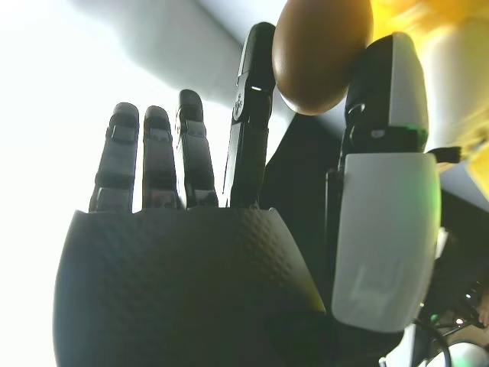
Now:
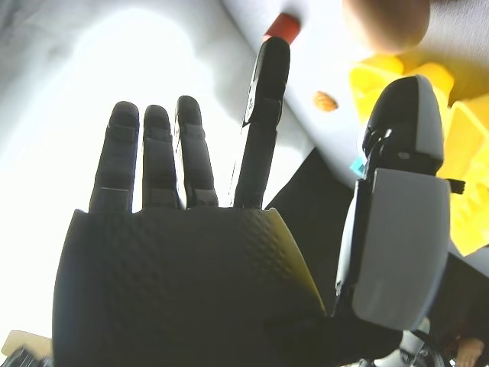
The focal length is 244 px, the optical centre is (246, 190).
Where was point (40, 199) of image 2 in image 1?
out of view
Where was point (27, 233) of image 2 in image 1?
out of view
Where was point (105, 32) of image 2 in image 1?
out of view
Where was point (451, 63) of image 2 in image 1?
out of view
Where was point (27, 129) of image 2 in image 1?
out of view
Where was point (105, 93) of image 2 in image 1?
out of view
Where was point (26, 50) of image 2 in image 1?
out of view
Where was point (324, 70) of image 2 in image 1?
out of view
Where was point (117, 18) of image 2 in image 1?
out of view
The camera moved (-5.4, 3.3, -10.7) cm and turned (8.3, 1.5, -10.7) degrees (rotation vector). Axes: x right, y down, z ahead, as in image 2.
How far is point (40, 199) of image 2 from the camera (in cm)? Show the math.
Same point in image 1: out of view, so can't triangulate
Depth by eye ~ 31.0 cm
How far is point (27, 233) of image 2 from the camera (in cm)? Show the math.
Same point in image 1: out of view, so can't triangulate
Depth by eye ~ 30.6 cm
